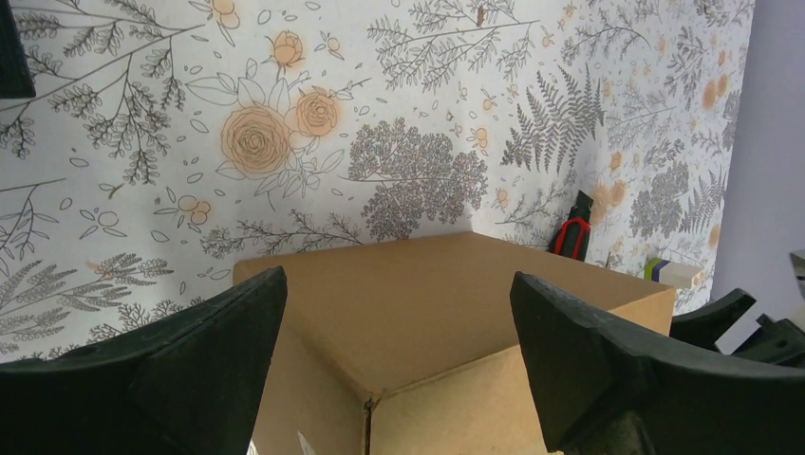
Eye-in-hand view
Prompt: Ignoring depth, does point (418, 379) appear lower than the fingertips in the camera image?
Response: yes

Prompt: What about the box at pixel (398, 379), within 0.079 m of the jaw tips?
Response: yes

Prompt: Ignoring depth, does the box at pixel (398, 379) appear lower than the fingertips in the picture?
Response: yes

